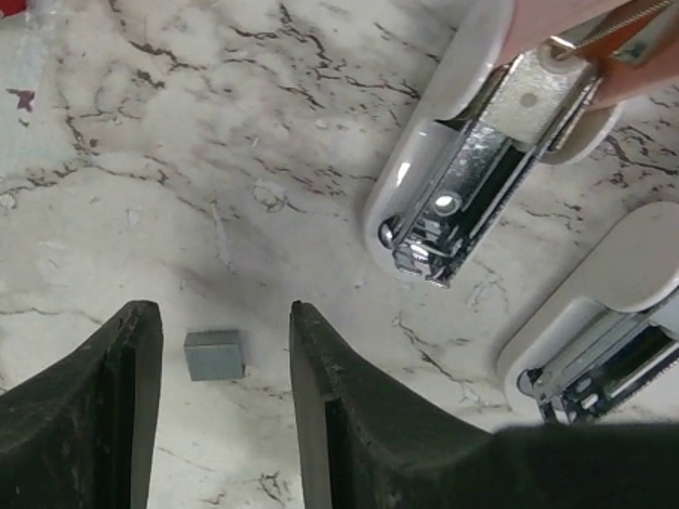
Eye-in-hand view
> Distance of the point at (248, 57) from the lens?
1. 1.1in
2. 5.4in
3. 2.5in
2
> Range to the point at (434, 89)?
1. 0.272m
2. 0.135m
2
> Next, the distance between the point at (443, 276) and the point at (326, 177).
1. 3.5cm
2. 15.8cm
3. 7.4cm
1
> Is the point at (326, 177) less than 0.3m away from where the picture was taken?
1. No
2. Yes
2
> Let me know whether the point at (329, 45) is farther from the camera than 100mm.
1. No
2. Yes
2
